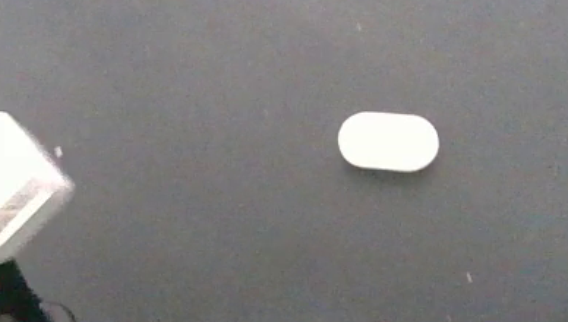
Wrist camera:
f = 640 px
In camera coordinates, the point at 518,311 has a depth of 39.3 cm.
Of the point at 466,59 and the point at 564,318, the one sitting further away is the point at 466,59.
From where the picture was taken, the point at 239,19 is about 60.0 cm away.
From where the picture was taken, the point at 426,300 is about 40.4 cm away.
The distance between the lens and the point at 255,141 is 50.6 cm.
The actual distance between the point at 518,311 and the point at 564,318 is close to 2.4 cm.
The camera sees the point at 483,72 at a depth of 51.1 cm.
